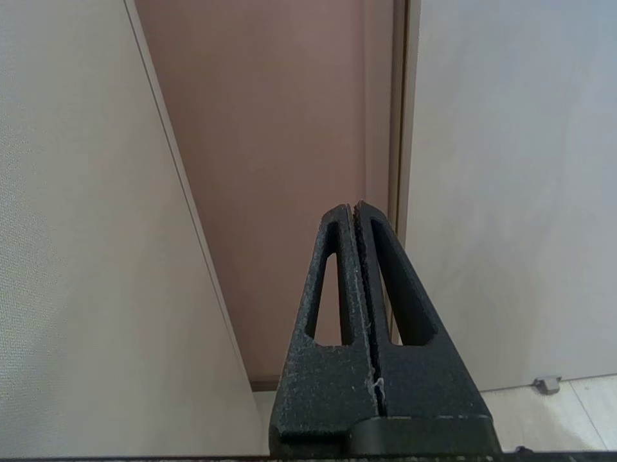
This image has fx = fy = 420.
how far away is the spot at (280, 269) from the camera in this shot
Answer in millimetres. A rough figure will do.
=> 733 mm.
The spot at (216, 347) — depth? Answer in millimetres. A rough figure will do.
=> 581 mm.
Can you tell how far the spot at (286, 74) is from the camera? Answer in millimetres. A rough figure will do.
=> 545 mm.
Compared with the spot at (11, 36), is the spot at (526, 228) farther from the camera?
=> Yes.
Depth estimate for the spot at (418, 210), please. Answer in millimetres. A rough figure will do.
=> 598 mm.
does the camera sit more than 600 mm from the spot at (160, 340)
=> No.
